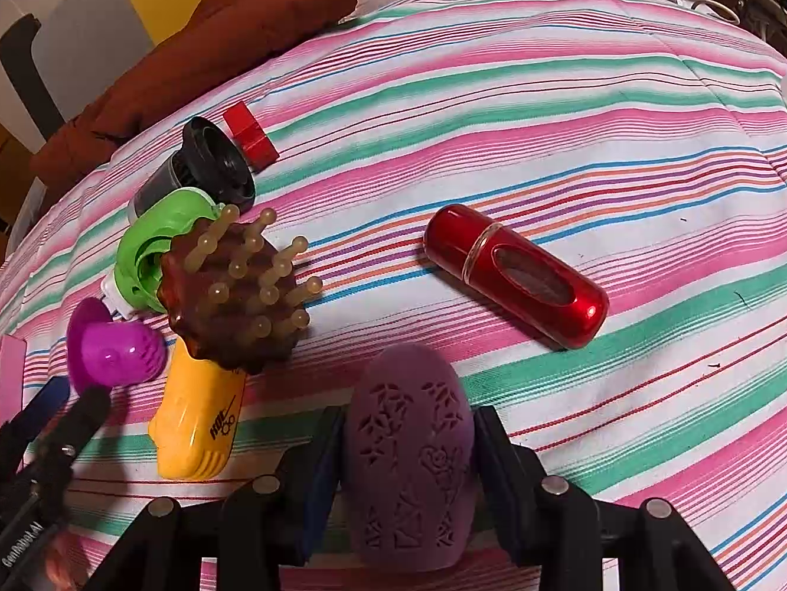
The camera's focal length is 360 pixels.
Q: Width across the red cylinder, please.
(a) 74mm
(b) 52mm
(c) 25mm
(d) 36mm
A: (c) 25mm
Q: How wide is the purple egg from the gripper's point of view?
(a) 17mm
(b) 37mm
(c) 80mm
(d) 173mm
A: (b) 37mm
